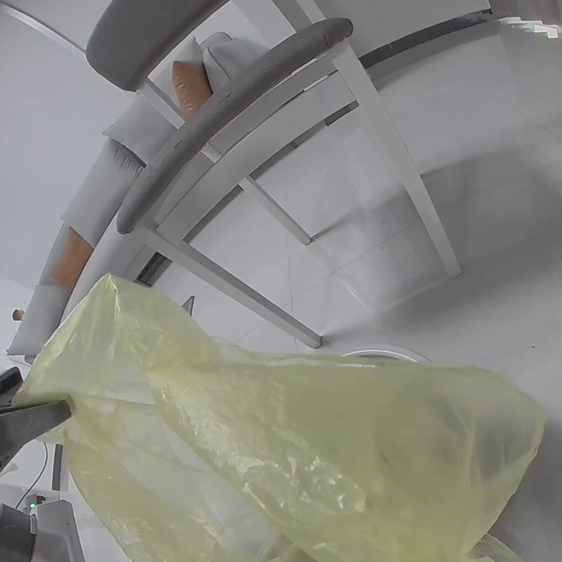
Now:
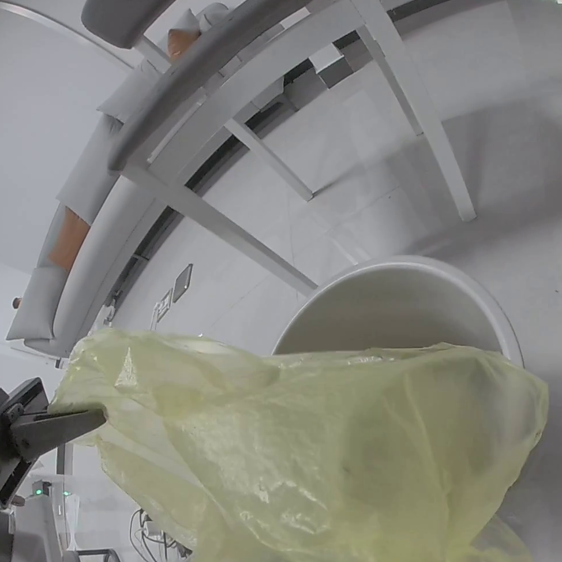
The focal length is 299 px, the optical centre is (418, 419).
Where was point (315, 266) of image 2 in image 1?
[313, 313]
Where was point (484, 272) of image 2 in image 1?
[467, 327]
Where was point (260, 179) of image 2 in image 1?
[257, 217]
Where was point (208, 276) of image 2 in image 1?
[209, 312]
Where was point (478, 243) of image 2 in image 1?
[462, 298]
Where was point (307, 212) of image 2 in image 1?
[306, 256]
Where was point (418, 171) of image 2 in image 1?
[409, 222]
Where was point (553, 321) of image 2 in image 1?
[530, 375]
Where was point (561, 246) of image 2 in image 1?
[539, 302]
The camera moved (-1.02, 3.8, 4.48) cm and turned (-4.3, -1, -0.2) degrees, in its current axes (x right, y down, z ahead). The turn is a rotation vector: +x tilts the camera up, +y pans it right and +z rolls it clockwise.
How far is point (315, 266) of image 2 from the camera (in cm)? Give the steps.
Same point in image 1: (313, 313)
Lens distortion: too large to triangulate
Estimated depth ≈ 59.9 cm
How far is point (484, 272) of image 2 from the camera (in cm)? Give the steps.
Same point in image 1: (467, 327)
Lens distortion: too large to triangulate
Estimated depth ≈ 44.1 cm
